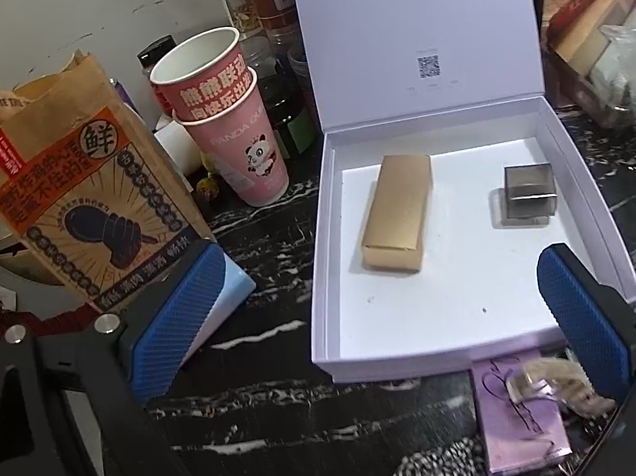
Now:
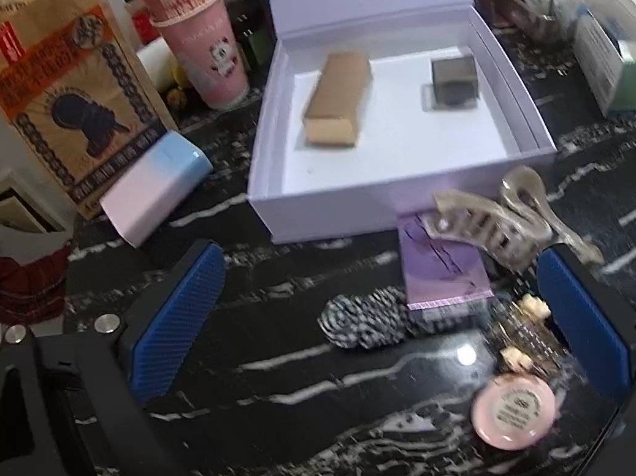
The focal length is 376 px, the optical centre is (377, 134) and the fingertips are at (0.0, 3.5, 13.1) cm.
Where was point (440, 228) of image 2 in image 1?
[525, 394]
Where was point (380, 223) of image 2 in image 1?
[452, 367]
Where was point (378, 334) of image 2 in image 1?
out of view
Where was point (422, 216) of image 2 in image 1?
[500, 366]
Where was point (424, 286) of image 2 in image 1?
[504, 447]
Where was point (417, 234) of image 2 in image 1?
[495, 385]
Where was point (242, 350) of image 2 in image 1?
out of view
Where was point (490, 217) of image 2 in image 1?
[576, 382]
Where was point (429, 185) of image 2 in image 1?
[511, 342]
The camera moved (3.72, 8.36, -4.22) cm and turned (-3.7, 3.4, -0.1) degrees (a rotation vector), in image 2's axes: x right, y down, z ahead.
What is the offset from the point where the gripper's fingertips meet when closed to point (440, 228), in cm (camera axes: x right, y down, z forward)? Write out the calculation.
Same point in image 1: (525, 394)
Lens distortion: too large to triangulate
Depth ~ 22.9 cm
Right of the camera ~ 4.0 cm
Down from the camera ~ 6.0 cm
Offset = (right, down, depth) - fingertips = (4.0, 6.0, 22.9) - (0.0, 3.5, 13.1) = (4.0, 2.5, 9.8) cm
Between the fingers? no
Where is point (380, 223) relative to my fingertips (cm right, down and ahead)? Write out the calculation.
Same point in image 1: (452, 367)
Lens distortion: too large to triangulate
Depth ~ 28.2 cm
Right of the camera ~ 0.3 cm
Down from the camera ~ 6.9 cm
Offset = (right, down, depth) - fingertips = (0.3, 6.9, 28.2) - (0.0, 3.5, 13.1) = (0.3, 3.4, 15.1) cm
Between the fingers? no
